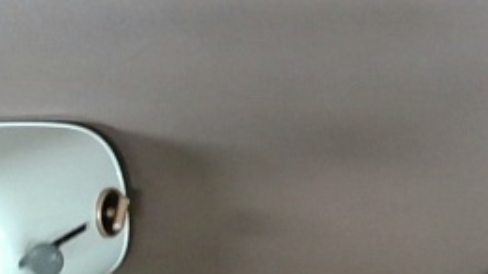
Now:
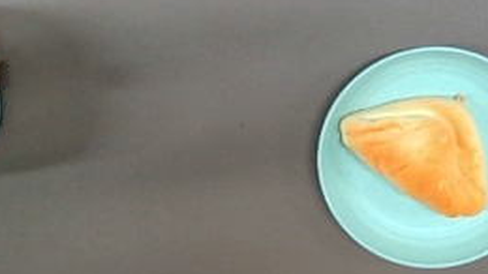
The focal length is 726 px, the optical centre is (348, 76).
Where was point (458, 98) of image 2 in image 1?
out of view
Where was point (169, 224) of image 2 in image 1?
out of view
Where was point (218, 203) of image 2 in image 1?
out of view
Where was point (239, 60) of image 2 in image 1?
[381, 228]
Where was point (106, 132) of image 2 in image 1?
out of view
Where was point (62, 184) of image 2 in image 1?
out of view
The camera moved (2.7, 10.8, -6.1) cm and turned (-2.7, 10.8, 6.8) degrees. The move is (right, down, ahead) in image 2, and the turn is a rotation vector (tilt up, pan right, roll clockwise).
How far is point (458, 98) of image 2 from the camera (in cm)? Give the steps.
In image 1: out of view, so can't triangulate
Depth by eye: about 62.4 cm
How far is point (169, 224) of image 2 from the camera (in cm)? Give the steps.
In image 1: out of view, so can't triangulate
Depth by eye: about 65.8 cm
